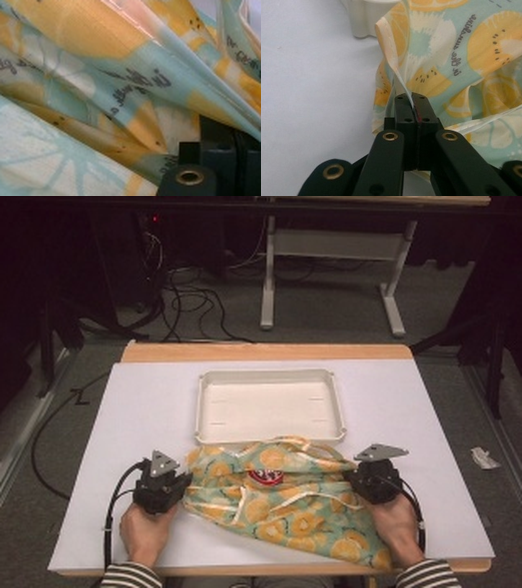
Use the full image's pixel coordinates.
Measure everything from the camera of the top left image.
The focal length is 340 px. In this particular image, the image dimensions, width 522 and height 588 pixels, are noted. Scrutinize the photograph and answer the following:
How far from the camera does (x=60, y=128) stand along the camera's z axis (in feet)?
0.377

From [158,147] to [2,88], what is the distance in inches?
2.38

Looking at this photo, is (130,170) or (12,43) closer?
(130,170)

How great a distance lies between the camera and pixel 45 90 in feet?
0.408

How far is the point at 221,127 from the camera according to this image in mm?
89

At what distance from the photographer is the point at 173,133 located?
0.103 metres

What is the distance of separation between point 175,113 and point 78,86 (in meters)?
0.034

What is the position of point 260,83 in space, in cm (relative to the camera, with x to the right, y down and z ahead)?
(3.7, -0.4, 9.2)

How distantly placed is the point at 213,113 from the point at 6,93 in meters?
0.075

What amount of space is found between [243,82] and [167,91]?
0.021 metres

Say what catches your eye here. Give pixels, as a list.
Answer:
- fabric [104, 82]

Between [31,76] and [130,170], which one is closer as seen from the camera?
[130,170]

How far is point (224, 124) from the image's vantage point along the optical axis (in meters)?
0.088

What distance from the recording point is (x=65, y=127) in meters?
0.115

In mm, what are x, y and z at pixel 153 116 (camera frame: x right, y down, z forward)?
(8, 6, 106)

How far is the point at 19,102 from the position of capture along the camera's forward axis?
0.401 ft

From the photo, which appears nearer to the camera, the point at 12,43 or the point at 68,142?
the point at 68,142

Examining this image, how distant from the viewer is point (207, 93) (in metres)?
0.086
